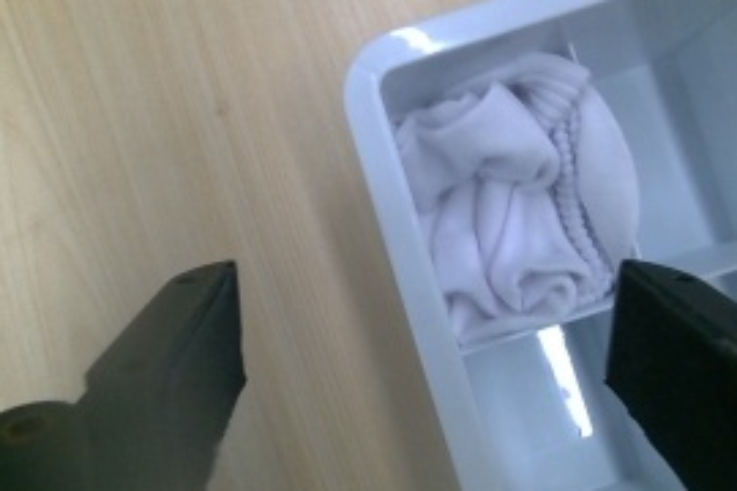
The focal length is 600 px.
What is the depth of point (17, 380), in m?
0.222
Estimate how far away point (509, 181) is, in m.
0.172
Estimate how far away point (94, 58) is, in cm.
22.3
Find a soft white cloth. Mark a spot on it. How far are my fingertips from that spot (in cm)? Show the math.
Where the fingertips would meet: pixel (419, 298), depth ≈ 11.2 cm
Soft white cloth: pixel (517, 159), depth ≈ 16.1 cm
Forward = object depth - fingertip depth = 16.1 - 11.2 = 4.9 cm
Right of the fingertips ≈ 3.0 cm
Down from the fingertips ≈ -3.5 cm
Distance = √(forward² + right² + down²) = √(4.9² + 3.0² + (-3.5)²) = 6.7 cm
